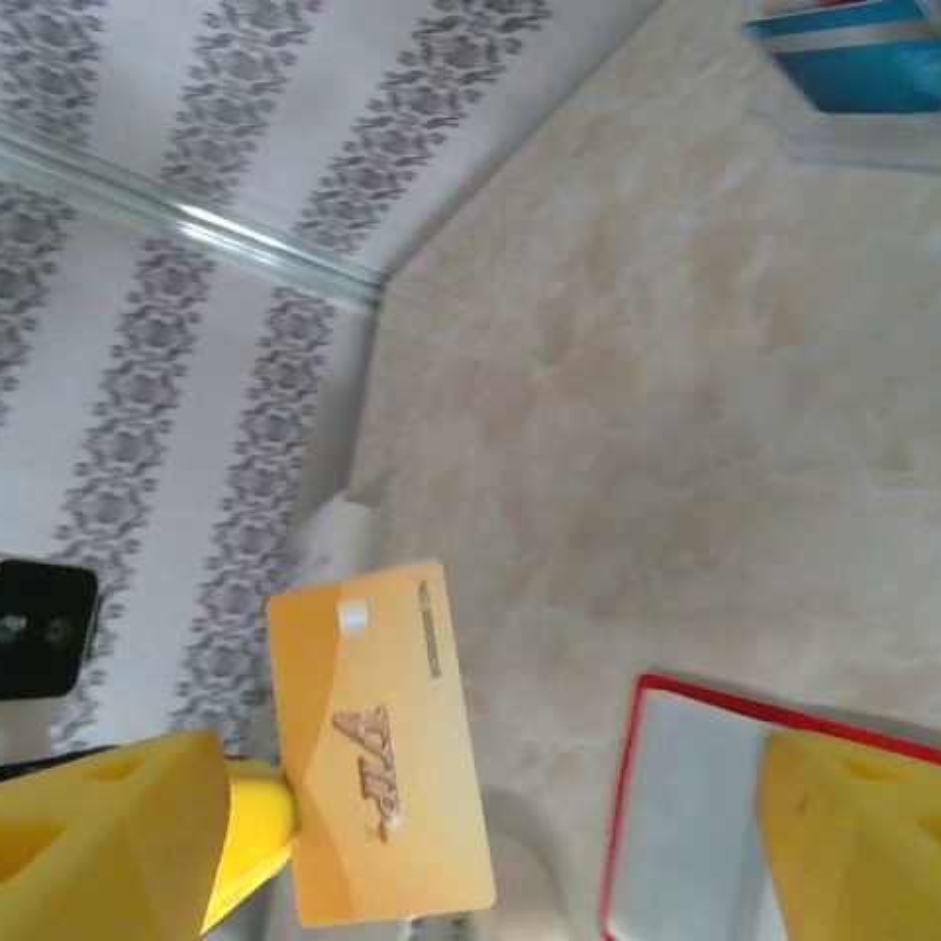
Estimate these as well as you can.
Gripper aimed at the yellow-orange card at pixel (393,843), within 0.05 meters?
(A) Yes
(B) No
B

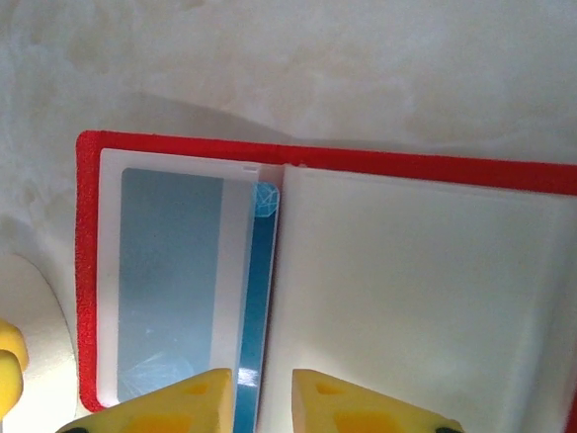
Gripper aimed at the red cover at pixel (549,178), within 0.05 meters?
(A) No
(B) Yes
A

